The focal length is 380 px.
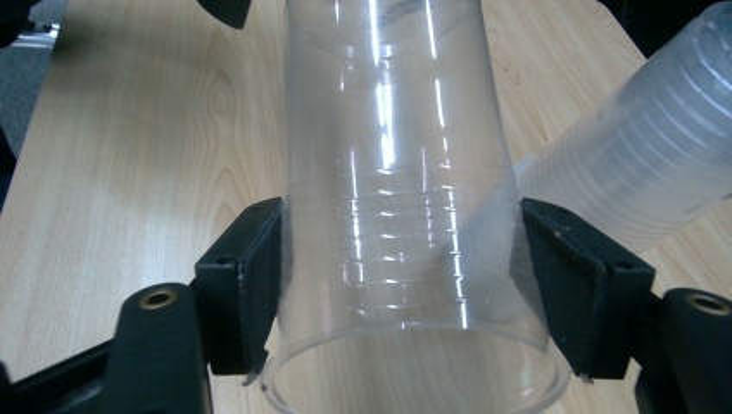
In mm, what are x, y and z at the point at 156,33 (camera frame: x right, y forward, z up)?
(-174, 311, 146)

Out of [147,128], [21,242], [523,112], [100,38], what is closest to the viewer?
[21,242]

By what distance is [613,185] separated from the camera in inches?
5.28

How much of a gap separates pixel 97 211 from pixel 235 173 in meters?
0.085

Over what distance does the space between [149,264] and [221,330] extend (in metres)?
0.179

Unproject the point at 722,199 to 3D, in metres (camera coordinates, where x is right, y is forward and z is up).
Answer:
(0.123, 0.127, 0.003)

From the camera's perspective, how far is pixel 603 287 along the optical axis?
64mm

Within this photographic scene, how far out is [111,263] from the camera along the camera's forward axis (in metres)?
0.216

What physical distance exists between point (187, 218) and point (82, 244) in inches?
2.29

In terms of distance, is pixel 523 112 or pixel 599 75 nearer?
pixel 523 112

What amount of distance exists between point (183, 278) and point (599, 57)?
1.558 ft

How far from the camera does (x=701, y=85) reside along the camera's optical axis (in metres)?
0.108

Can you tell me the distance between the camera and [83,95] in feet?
0.878

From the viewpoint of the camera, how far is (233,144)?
0.272 m

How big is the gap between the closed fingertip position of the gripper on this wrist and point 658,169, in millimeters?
90

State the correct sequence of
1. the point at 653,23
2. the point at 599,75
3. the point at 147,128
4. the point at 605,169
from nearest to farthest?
1. the point at 605,169
2. the point at 147,128
3. the point at 599,75
4. the point at 653,23

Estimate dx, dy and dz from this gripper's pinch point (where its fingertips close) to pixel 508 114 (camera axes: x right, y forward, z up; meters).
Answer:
(0.124, 0.234, 0.095)

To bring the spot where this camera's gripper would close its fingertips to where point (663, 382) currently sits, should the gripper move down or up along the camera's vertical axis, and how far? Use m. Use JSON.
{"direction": "down", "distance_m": 0.020}

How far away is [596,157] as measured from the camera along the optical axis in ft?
0.454

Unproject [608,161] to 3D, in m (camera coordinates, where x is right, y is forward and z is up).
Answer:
(0.088, 0.134, 0.017)

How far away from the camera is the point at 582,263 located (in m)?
0.069

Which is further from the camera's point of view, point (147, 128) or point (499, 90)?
point (499, 90)

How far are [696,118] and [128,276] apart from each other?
264 mm

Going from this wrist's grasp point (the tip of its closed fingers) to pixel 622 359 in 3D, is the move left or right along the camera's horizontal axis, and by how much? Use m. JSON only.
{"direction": "right", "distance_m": 0.039}

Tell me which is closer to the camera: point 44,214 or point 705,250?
point 44,214

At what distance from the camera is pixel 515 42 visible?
405 millimetres
